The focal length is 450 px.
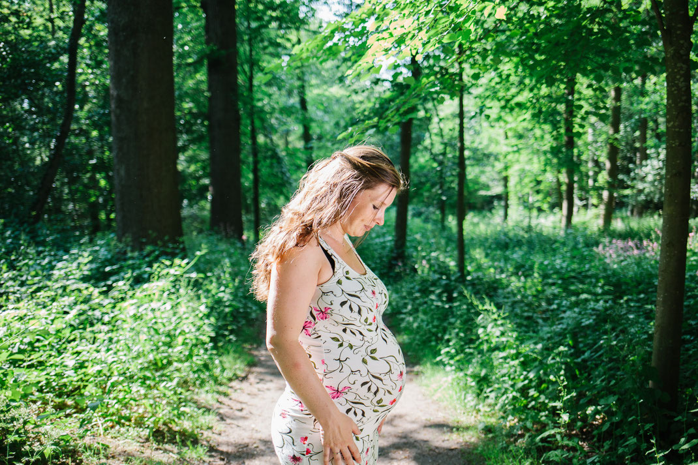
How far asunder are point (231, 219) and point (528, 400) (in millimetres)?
9264

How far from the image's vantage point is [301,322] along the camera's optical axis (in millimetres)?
1592

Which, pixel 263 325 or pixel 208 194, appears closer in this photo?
pixel 263 325

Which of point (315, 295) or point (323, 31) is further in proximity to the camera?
point (323, 31)

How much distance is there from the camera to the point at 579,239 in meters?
12.4

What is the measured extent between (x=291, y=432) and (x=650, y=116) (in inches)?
772

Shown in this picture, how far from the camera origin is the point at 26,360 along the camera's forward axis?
135 inches

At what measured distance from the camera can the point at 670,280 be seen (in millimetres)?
3037

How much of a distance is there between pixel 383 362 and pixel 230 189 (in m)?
10.4

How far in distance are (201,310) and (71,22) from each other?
11.4 m

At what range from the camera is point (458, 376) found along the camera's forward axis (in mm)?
5027

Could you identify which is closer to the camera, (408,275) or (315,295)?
(315,295)

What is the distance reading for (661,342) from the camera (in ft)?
10.3

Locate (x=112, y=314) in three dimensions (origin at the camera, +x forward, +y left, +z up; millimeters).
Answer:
(4262, 2259, -785)

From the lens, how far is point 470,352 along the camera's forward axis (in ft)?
17.8

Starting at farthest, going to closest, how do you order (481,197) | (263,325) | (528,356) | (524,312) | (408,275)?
1. (481,197)
2. (408,275)
3. (263,325)
4. (524,312)
5. (528,356)

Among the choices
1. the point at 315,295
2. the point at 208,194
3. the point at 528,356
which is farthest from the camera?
the point at 208,194

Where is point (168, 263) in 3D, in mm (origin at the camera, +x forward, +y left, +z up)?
(5242, 2119, -368)

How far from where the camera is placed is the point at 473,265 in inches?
356

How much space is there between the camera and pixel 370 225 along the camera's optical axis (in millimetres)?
1998

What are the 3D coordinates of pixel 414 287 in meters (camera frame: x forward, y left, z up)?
(8.47, -1.24, -1.05)

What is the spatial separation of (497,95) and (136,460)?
7.30 metres

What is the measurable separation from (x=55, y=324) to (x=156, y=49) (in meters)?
4.72
